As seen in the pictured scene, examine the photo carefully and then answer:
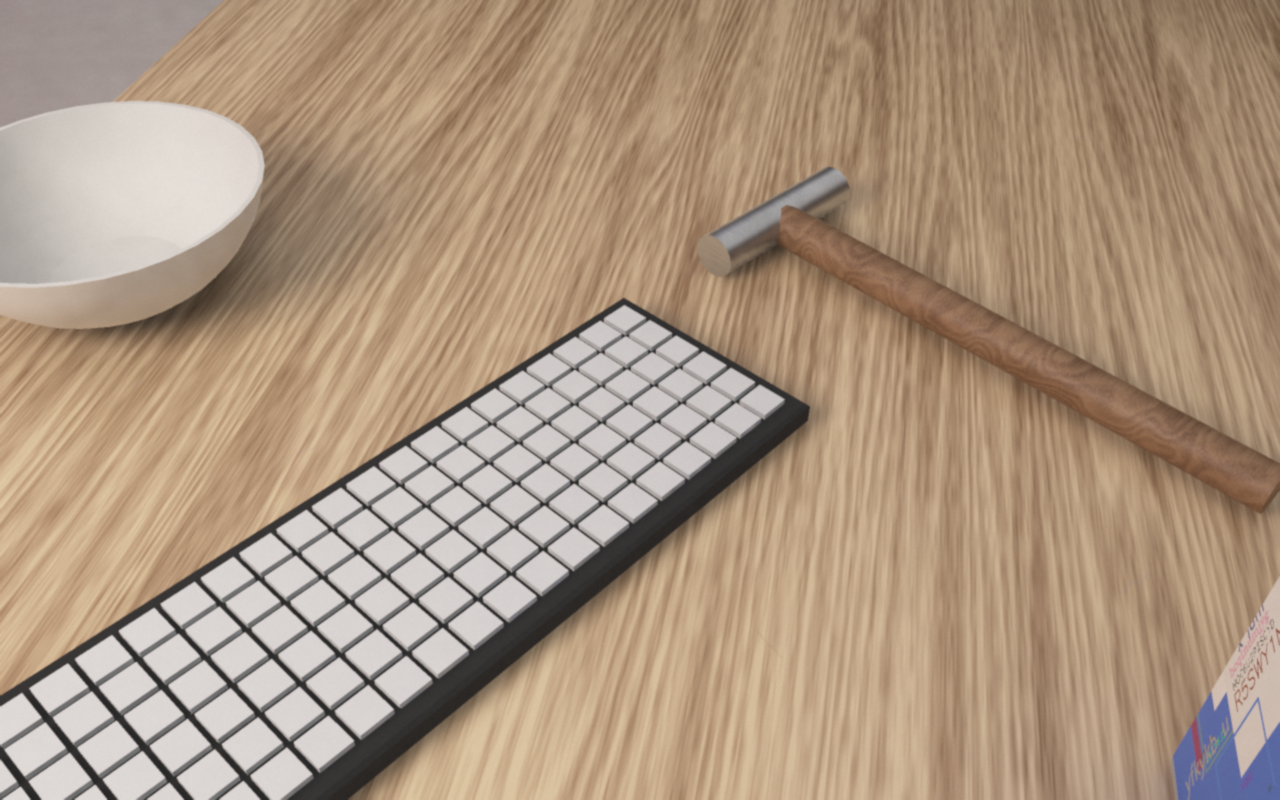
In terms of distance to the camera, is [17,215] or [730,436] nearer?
[730,436]

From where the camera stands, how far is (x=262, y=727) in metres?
0.451

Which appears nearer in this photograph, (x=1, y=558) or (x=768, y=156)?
(x=1, y=558)

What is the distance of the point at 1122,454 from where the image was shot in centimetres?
59.1

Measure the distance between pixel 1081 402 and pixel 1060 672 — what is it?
0.160 m

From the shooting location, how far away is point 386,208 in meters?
0.745

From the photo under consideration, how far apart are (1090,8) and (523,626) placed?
30.33 inches

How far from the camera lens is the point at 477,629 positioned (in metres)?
0.486

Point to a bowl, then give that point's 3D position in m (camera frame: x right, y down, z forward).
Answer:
(120, 210), at (-0.317, -0.116, 0.720)

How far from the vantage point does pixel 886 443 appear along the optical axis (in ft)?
1.950

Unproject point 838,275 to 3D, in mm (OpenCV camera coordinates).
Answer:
(115, -72, 684)

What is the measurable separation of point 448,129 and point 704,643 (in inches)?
18.09

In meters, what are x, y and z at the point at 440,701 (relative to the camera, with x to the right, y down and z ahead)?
(-0.079, 0.119, 0.465)

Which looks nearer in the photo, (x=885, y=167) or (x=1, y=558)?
(x=1, y=558)

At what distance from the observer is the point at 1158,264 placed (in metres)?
0.711

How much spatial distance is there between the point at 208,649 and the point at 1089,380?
43.3cm

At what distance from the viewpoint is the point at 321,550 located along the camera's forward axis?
51.6 centimetres

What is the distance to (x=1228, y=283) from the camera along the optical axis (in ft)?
2.290
